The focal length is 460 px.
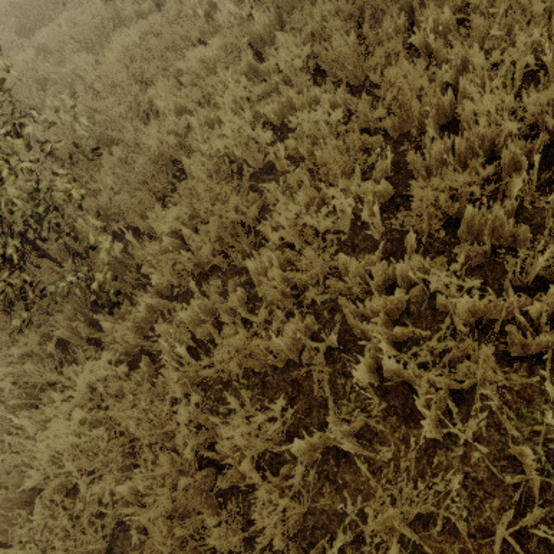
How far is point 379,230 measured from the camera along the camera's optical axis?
3.68 meters

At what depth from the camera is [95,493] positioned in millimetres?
3444

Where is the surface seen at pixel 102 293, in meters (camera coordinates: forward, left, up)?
(3.49, 1.29, -0.11)

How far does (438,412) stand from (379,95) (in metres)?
2.75

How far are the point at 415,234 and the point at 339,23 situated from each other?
2627mm

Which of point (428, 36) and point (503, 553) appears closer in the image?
point (503, 553)

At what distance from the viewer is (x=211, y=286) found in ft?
13.3

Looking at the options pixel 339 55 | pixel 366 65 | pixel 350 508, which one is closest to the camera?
pixel 350 508

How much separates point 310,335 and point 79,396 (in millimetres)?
1868

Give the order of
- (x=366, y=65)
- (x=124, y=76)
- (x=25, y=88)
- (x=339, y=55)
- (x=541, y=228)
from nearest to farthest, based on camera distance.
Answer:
(x=541, y=228), (x=366, y=65), (x=339, y=55), (x=124, y=76), (x=25, y=88)

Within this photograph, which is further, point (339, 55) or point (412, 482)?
point (339, 55)

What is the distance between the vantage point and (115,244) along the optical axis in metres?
3.65

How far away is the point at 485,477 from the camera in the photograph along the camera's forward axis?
9.13 ft

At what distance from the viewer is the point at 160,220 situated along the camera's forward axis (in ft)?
14.7

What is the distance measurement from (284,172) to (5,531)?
147 inches

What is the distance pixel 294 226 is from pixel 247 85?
1.84 metres

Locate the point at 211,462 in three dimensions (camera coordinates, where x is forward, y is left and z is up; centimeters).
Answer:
(351, 47, -136)

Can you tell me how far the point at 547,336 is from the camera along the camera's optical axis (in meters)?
2.61

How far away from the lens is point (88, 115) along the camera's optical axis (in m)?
3.50

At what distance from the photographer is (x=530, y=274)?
2.97m

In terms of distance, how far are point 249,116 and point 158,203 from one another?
4.36 feet

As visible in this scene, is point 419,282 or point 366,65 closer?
point 419,282

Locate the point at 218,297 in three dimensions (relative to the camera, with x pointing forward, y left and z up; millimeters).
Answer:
(3841, 474, -159)
